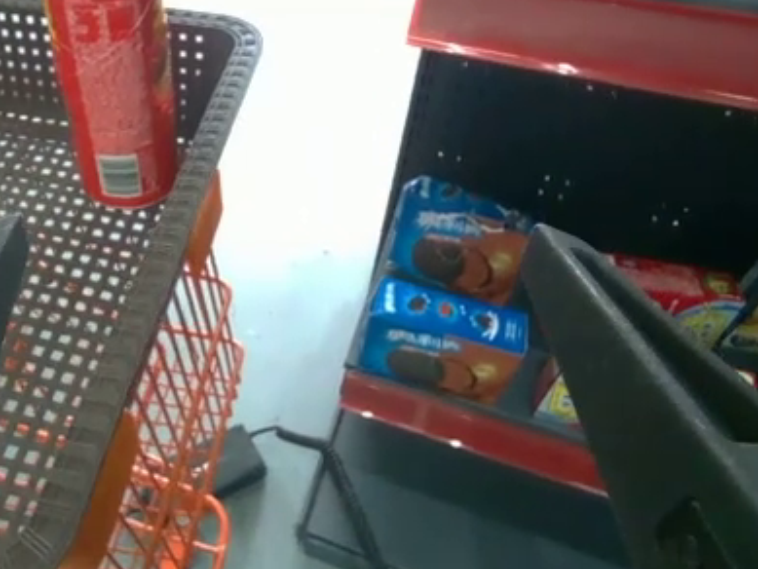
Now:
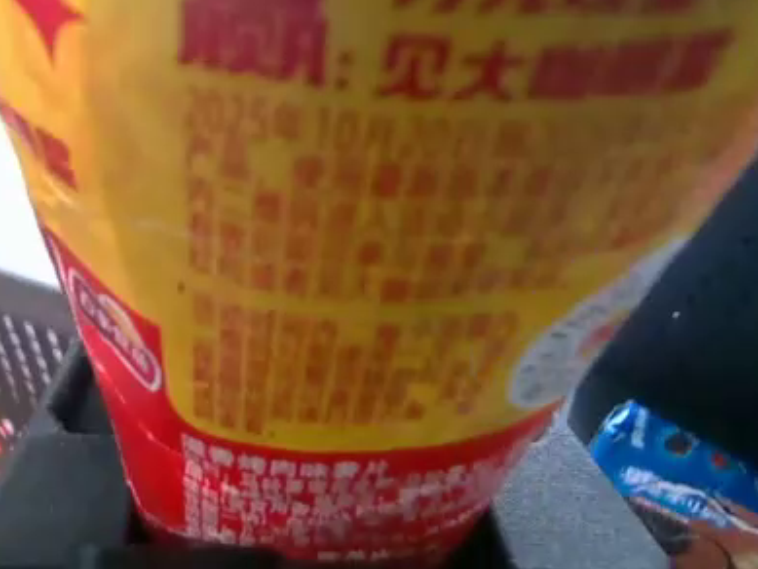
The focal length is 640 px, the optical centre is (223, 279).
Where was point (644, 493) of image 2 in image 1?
[431, 229]
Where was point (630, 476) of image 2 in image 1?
[422, 219]
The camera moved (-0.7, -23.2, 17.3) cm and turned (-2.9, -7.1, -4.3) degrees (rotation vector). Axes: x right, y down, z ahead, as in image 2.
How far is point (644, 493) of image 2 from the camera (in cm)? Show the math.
Match in image 1: (431, 229)
Lens distortion: small
With the camera's turn undone = (431, 229) rotated by (2.9, 7.1, 4.3) degrees = (529, 213)
Disparity in y = 213 - 493 = -280 px
Pixels from centre = 213 - 279 = -66 px
Depth = (focal length * move down - pixels from centre * move ahead) / disparity = (640 * (-23.2) - (-66) * 17.3) / (-280) = (-14848 - (-1141.8)) / (-280) = -13706.2 / (-280) = 49.0 cm
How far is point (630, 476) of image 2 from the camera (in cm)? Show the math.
Match in image 1: (422, 219)
Lens distortion: small
With the camera's turn undone = (422, 219) rotated by (2.9, 7.1, 4.3) degrees = (520, 201)
Disparity in y = 201 - 476 = -275 px
Pixels from centre = 201 - 279 = -78 px
Depth = (focal length * move down - pixels from centre * move ahead) / disparity = (640 * (-23.2) - (-78) * 17.3) / (-275) = (-14848 - (-1349.4)) / (-275) = -13498.6 / (-275) = 49.1 cm
